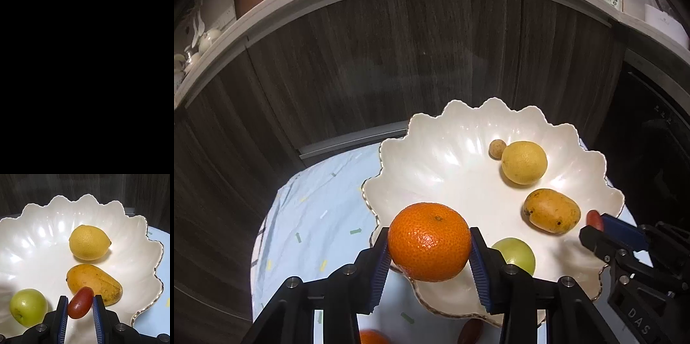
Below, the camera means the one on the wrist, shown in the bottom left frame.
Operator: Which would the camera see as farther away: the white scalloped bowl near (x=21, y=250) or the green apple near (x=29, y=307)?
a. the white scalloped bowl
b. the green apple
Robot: a. the white scalloped bowl
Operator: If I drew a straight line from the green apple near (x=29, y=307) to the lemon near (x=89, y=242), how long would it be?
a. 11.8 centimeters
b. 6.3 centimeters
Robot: a. 11.8 centimeters
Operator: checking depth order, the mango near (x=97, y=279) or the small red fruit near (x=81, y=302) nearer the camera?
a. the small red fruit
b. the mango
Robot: a. the small red fruit
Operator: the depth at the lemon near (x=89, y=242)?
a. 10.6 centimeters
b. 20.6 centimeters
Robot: b. 20.6 centimeters
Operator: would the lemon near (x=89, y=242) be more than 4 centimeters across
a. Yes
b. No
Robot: a. Yes
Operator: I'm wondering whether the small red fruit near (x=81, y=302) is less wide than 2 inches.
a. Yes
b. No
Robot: a. Yes
